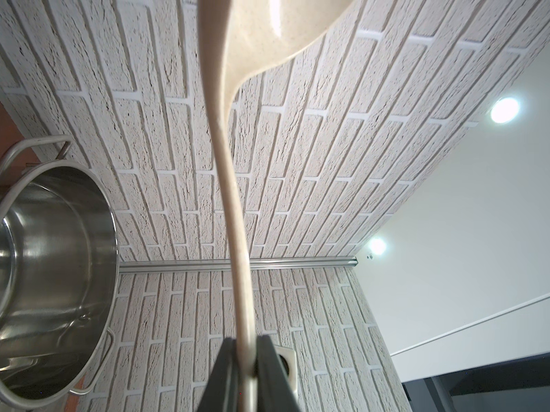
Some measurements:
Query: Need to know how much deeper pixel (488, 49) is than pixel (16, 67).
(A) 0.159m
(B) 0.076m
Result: (A) 0.159m
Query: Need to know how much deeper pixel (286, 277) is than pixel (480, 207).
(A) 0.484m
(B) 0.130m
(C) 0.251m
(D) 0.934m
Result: (C) 0.251m
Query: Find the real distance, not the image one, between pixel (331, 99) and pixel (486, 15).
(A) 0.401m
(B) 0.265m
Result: (B) 0.265m
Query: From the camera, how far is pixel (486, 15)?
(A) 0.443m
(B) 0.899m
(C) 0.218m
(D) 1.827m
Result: (A) 0.443m
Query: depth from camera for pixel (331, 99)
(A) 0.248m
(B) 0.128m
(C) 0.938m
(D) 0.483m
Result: (D) 0.483m
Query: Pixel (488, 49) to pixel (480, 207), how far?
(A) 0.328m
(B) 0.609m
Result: (A) 0.328m
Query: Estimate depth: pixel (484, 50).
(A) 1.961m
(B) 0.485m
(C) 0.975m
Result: (B) 0.485m
